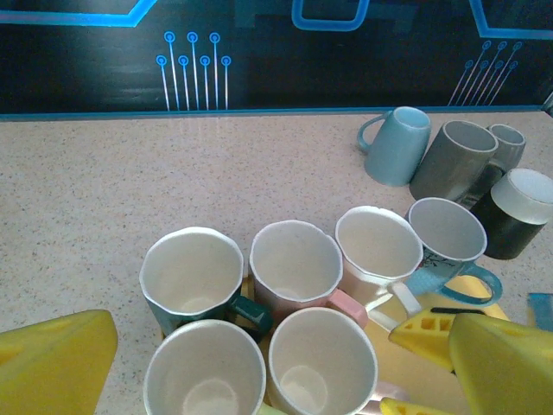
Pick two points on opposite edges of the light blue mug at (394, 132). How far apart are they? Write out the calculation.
Physical size ≈ 11.8 cm
Endpoints: (378, 181), (403, 106)
Size in the image = √((403 - 378)² + (181 - 106)²) = 79 px
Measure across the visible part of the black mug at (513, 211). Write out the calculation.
Physical size ≈ 7.6 cm
Endpoints: (491, 189), (535, 233)
Size in the image = √((535 - 491)² + (233 - 189)²) = 62 px
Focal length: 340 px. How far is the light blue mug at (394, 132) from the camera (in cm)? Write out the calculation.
Depth = focal length · physical size / size in the image = 340 · 11.8 / 79 = 50.8 cm
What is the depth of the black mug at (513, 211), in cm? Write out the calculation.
Depth = focal length · physical size / size in the image = 340 · 7.6 / 62 = 41.7 cm
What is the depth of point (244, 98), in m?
0.658
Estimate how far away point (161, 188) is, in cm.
48.8
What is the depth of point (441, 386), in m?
0.338
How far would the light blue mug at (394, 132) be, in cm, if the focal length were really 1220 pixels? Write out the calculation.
Depth = focal length · physical size / size in the image = 1220 · 11.8 / 79 = 182.2 cm
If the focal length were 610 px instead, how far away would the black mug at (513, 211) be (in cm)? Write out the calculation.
Depth = focal length · physical size / size in the image = 610 · 7.6 / 62 = 74.8 cm
